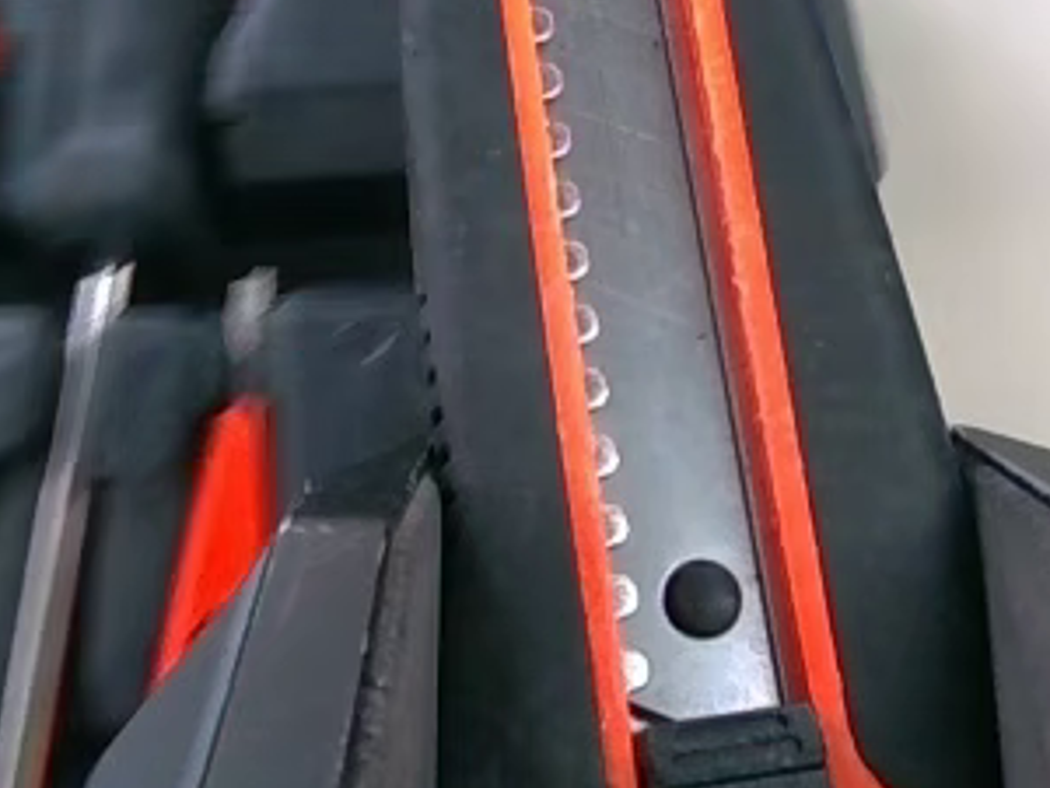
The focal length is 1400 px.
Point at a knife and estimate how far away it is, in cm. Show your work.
Pixel: (642, 334)
Edges: (436, 390), (929, 376)
Size in the image = sqrt((929 - 436)^2 + (390 - 376)^2) = 493 px
True size: about 3.6 cm
Distance = focal length * true size / size in the image = 1400 * 3.6 / 493 = 10.2 cm
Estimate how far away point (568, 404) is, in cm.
10.0
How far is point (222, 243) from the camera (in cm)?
18.8
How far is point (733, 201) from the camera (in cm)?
10.8
